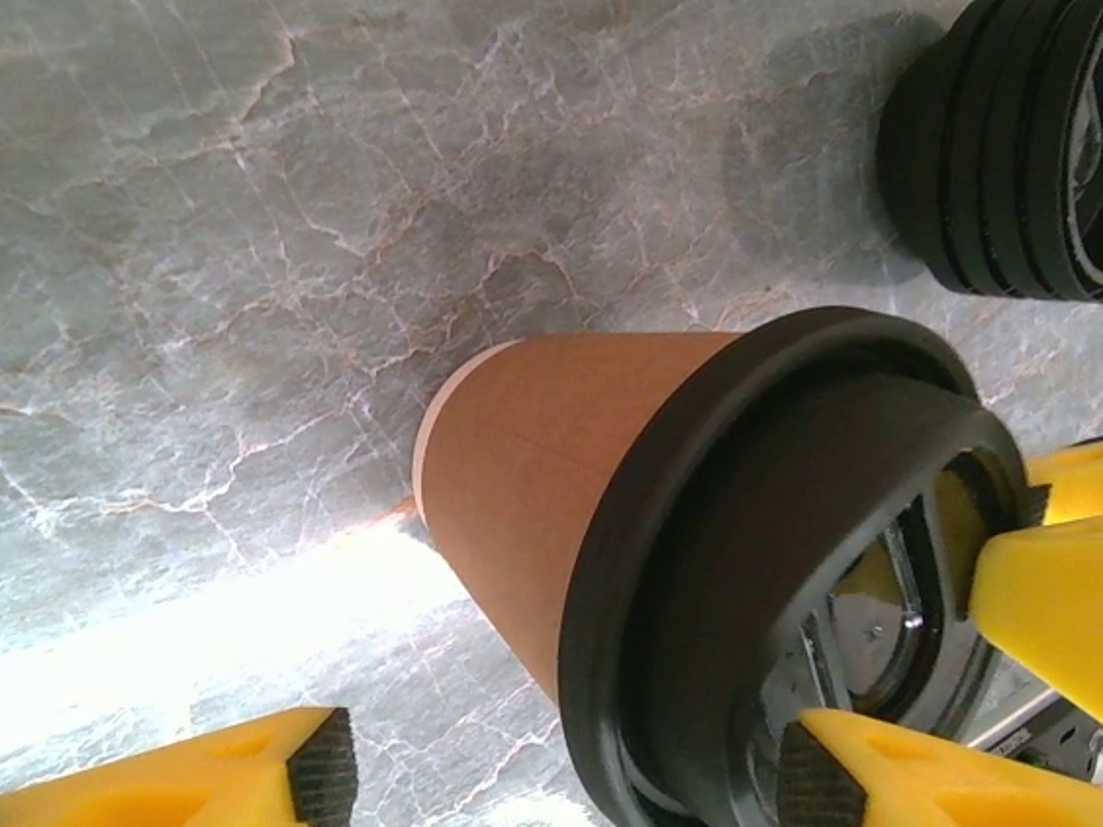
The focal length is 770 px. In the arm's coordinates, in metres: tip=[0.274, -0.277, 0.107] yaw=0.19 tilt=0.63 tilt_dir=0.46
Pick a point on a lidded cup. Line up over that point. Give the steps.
Lidded cup: at (529, 479)
Going straight down, the gripper lands at: (320, 518)
Offset right in the picture ≈ 0.017 m
Offset up in the picture ≈ 0.022 m
Picture right, in the arm's axes = (cos(yaw), sin(yaw)) = (cos(0.19), sin(0.19)) = (0.982, 0.189)
Picture up, in the arm's axes = (-sin(yaw), cos(yaw)) = (-0.189, 0.982)
Move = offset right × picture right + offset up × picture up = 0.017 × (0.982, 0.189) + 0.022 × (-0.189, 0.982) = (0.013, 0.025) m
Goal = tip + move = (0.274, -0.277) + (0.013, 0.025) = (0.287, -0.252) m
Length of the move = √(0.013² + 0.025²) = 0.028 m
Lined up to begin with (within 0.02 m)? 0.028 ≥ 0.02, so no
